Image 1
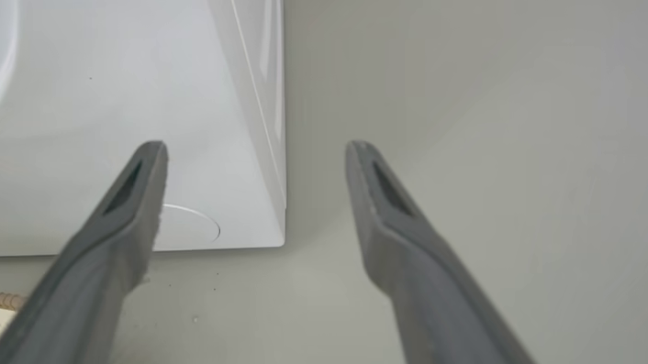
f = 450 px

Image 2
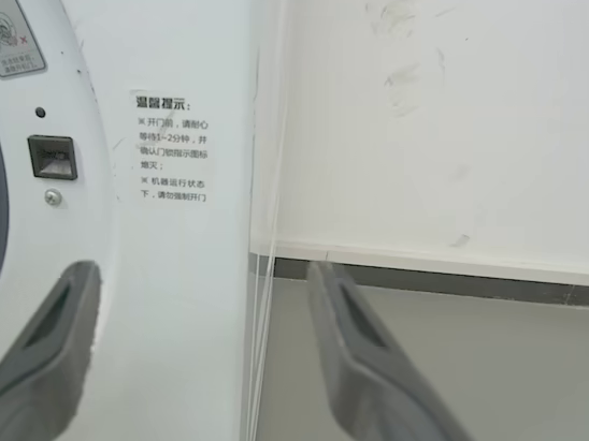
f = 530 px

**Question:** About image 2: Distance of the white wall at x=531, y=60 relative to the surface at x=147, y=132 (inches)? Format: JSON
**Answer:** {"value_in": 27.5}

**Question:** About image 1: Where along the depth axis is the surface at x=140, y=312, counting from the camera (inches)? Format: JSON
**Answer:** {"value_in": 18.9}

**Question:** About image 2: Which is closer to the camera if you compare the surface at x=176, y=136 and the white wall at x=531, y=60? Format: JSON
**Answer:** {"value": "surface at x=176, y=136"}

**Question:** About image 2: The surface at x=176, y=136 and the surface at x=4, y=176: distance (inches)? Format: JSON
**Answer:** {"value_in": 4.2}

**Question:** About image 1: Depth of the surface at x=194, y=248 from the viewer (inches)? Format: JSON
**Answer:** {"value_in": 18.5}

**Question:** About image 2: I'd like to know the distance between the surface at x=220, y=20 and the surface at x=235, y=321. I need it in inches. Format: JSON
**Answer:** {"value_in": 5.6}

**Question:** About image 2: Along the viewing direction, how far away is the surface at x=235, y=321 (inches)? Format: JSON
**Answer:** {"value_in": 10.4}

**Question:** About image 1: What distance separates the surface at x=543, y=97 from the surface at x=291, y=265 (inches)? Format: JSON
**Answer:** {"value_in": 14.6}

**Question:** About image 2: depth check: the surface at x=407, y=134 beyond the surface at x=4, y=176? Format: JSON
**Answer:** {"value": true}

